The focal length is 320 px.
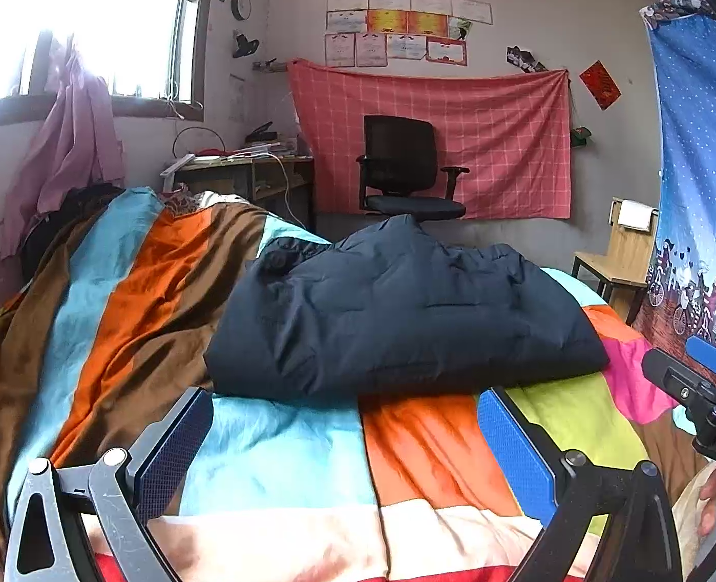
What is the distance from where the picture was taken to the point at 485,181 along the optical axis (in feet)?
6.089

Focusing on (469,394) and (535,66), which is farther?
(535,66)

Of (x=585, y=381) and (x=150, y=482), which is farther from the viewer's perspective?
(x=585, y=381)

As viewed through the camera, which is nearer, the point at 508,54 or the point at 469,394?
the point at 469,394

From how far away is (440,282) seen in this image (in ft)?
1.158

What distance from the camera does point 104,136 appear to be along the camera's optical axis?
573 mm

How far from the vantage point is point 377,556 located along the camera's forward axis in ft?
0.580

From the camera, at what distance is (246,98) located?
1.524 metres

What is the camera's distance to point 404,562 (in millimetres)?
173

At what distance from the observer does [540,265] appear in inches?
80.45

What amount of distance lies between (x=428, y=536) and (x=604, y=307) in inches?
25.67

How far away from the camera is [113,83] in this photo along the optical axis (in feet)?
2.205

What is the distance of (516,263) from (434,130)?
159.9 cm

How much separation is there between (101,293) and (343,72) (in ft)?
6.165

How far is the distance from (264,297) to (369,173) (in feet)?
4.977

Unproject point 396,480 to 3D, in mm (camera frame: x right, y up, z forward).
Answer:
(38, -178, 257)

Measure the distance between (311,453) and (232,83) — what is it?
1.779m

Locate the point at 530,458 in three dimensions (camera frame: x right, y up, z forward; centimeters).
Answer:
(4.9, -4.6, 6.9)

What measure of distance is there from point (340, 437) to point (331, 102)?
1.929m

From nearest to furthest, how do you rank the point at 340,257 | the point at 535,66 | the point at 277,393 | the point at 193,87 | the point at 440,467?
1. the point at 440,467
2. the point at 277,393
3. the point at 340,257
4. the point at 193,87
5. the point at 535,66

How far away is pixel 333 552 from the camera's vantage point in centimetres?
17.9

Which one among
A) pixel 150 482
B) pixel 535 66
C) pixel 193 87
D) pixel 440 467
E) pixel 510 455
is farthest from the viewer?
pixel 535 66

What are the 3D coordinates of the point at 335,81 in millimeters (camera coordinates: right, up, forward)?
(-126, 1311, 1647)
